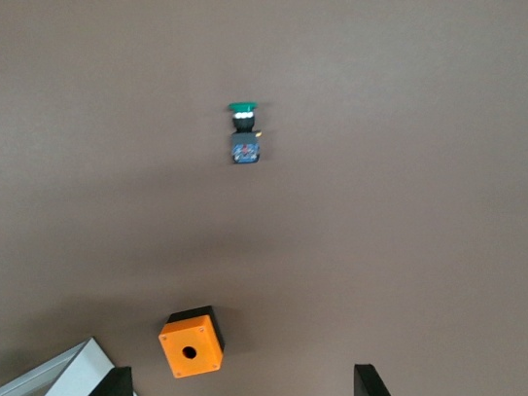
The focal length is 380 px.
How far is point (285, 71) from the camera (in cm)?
49.5
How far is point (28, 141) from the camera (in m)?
0.537
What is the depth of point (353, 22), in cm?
47.4
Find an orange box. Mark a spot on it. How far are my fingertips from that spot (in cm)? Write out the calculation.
Where the fingertips would meet: at (244, 372), depth ≈ 16.4 cm
Orange box: at (192, 341), depth ≈ 55.2 cm
Forward = object depth − fingertip depth = 55.2 − 16.4 = 38.8 cm
Right of the fingertips ≈ -10.2 cm
Down from the fingertips ≈ 9.6 cm
Straight-line distance = √(forward² + right² + down²) = √(38.8² + (-10.2)² + 9.6²) = 41.3 cm
